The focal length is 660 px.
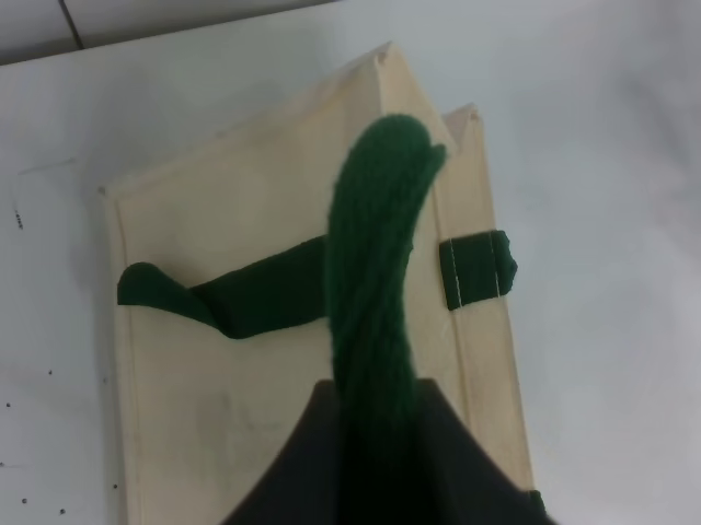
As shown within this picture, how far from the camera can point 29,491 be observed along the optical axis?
0.413 m

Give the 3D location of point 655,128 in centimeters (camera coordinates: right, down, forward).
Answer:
(23.3, -10.8, 52.3)

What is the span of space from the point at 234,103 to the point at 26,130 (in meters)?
0.142

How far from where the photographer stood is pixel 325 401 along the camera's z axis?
0.357 feet

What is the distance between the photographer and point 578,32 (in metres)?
0.534

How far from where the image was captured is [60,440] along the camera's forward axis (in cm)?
42.2

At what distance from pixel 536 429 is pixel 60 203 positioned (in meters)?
0.359

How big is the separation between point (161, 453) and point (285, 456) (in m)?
0.346

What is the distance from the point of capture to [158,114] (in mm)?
475

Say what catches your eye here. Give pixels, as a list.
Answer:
- handle (378,275)
- bag (253,362)

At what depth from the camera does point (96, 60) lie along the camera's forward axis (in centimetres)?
47.6

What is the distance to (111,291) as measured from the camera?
446 mm

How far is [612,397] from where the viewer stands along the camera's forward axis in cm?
47.2

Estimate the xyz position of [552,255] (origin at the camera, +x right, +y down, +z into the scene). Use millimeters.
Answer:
(144, -8, 490)
